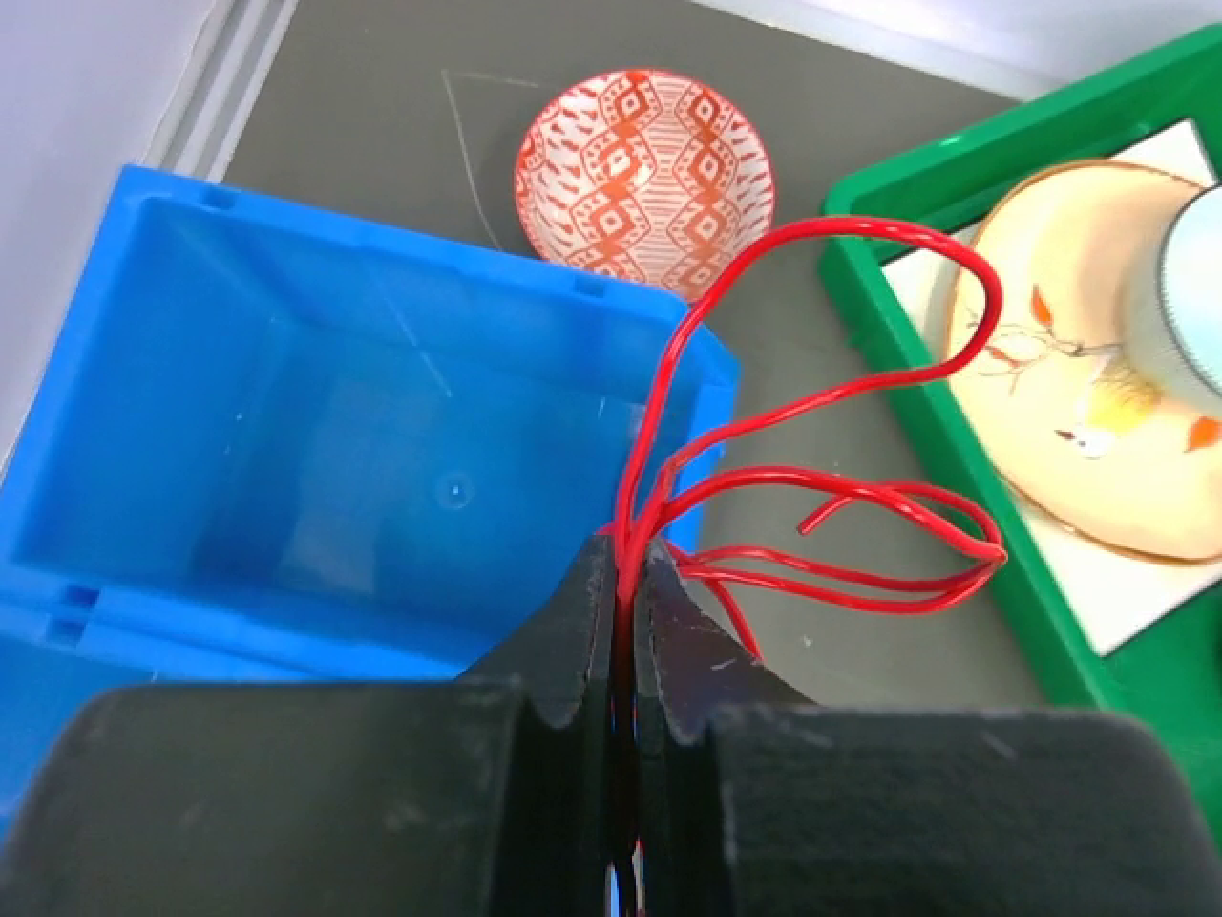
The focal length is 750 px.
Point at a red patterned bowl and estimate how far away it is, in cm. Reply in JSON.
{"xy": [642, 176], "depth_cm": 37.7}
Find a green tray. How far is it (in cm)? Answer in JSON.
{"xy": [1159, 679], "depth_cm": 36.2}
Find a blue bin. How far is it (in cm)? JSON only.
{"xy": [325, 444], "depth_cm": 35.7}
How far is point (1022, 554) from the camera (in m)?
0.308
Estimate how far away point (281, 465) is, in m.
0.354
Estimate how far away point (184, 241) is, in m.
0.281
